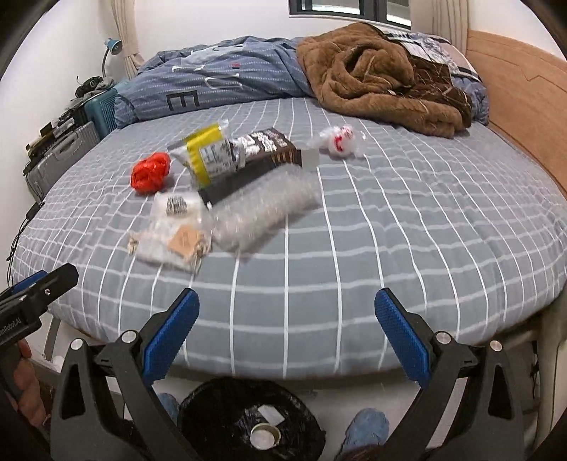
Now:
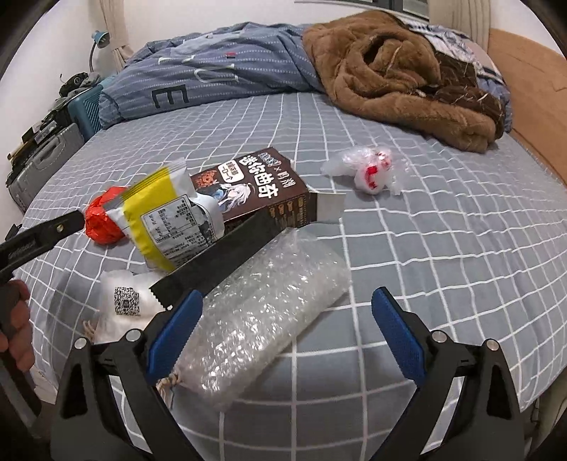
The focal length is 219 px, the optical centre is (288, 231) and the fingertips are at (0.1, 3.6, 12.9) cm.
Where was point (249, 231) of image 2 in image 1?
[259, 166]
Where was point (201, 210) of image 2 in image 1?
[235, 148]
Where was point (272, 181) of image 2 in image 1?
[273, 143]
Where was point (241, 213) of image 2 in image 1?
[254, 158]
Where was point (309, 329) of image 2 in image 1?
[295, 219]
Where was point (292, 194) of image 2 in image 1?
[285, 150]
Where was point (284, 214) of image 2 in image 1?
[280, 160]
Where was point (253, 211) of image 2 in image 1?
[261, 158]
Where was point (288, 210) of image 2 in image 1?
[282, 158]
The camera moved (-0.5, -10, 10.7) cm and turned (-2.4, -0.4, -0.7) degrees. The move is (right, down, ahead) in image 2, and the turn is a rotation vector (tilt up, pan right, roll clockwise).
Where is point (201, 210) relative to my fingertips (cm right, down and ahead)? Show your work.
Match in image 1: (235, 148)
Lens distortion: too large to triangulate
Depth ≈ 14.0 cm
Right of the camera ≈ -5.9 cm
Down from the camera ≈ -1.4 cm
Offset = (right, down, depth) - fingertips = (-5.9, -1.4, 14.0) - (0.1, 3.6, 12.9) = (-6.0, -5.0, 1.1) cm
Between the fingers? no
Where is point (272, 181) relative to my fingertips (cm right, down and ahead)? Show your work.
Match in image 1: (273, 143)
Lens distortion: too large to triangulate
Depth ≈ 20.6 cm
Right of the camera = (x - centre x) * depth / focal length = (272 - 288) * 20.6 / 219 = -1.5 cm
Down from the camera = (y - centre y) * depth / focal length = (181 - 231) * 20.6 / 219 = -4.7 cm
Offset = (right, down, depth) - fingertips = (-1.5, -4.7, 20.6) - (0.1, 3.6, 12.9) = (-1.6, -8.3, 7.7) cm
Between the fingers? no
